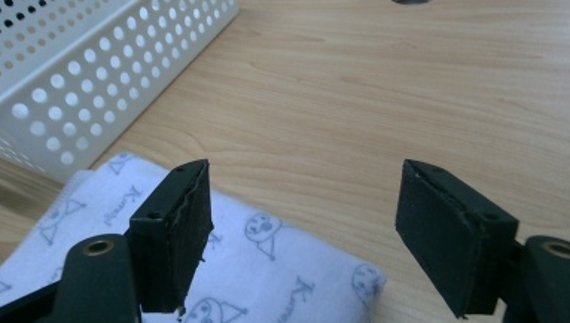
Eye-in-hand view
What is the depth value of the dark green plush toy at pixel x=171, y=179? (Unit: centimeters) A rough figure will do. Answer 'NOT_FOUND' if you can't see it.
NOT_FOUND

Locate the basket and estimate the distance from the camera (centimeters). Answer 'NOT_FOUND' if you can't see it.
x=88, y=64, 22 centimetres

